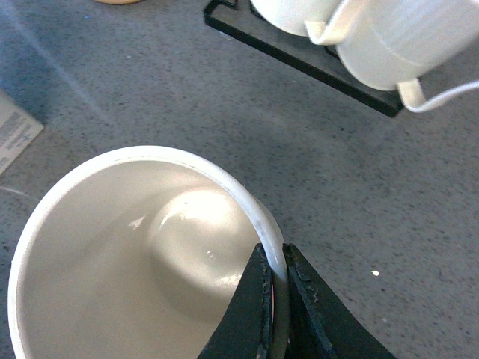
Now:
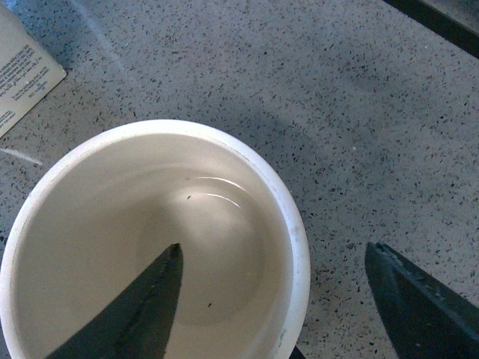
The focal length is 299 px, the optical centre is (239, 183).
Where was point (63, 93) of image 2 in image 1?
[42, 140]
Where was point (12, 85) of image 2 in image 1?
[6, 139]
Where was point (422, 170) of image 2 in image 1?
[296, 164]
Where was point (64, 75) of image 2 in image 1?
[42, 128]
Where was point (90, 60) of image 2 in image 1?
[61, 115]
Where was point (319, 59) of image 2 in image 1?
[223, 97]
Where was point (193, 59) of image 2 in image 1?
[134, 107]
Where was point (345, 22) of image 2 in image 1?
[239, 69]
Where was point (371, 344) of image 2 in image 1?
hidden
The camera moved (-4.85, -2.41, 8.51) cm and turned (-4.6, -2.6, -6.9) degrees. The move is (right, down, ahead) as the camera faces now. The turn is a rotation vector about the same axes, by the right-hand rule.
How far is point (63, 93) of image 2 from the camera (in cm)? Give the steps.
Same point in image 1: (42, 140)
Lens distortion: small
Without the rotation = (42, 140) rotated by (4.6, 2.6, 6.9) degrees = (65, 94)
Shift in x = 65 - 63 = 2 px, too small to triangulate
Depth by eye ≈ 20.9 cm
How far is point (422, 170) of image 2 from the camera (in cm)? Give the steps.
Same point in image 1: (296, 164)
Lens distortion: small
Without the rotation = (296, 164) rotated by (4.6, 2.6, 6.9) degrees = (314, 147)
Shift in x = 314 - 422 = -108 px
Pixels from centre = 314 - 239 = 75 px
Depth = (focal length × move right - pixels from centre × move ahead) / shift = (299 × (-4.85) - 75 × 8.51) / (-108) = (-1450.15 - 638.25) / (-108) = -2088.4 / (-108) = 19.3 cm
